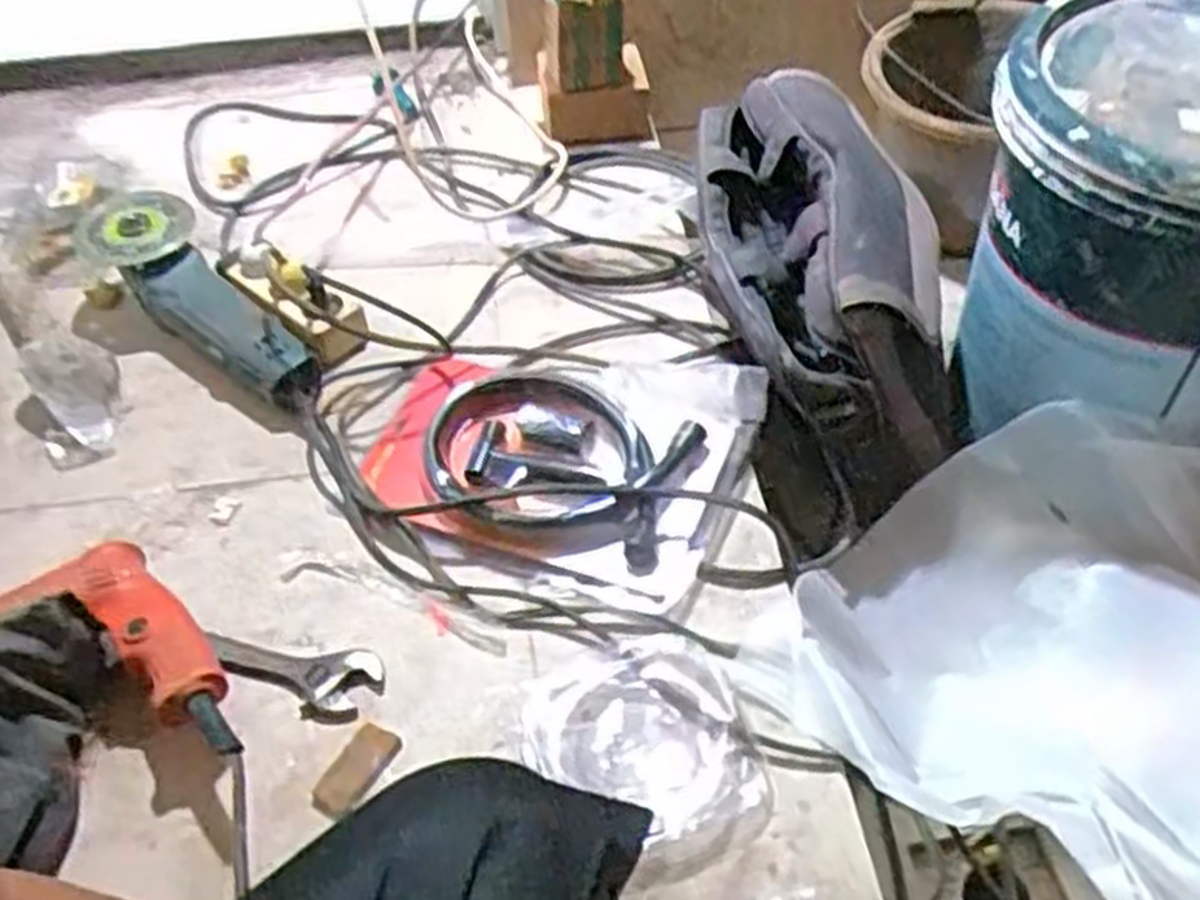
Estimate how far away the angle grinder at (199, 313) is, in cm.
96.7
